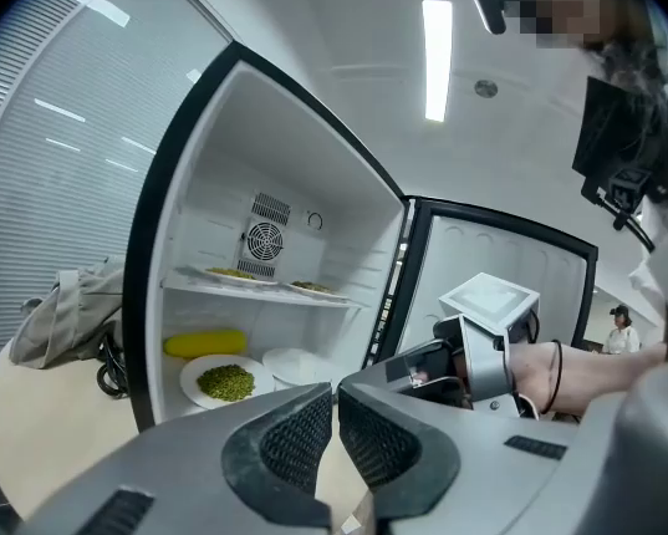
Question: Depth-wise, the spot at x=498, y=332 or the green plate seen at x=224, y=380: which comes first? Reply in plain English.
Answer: The nearer to the camera, of the spot at x=498, y=332 and the green plate seen at x=224, y=380, is the spot at x=498, y=332.

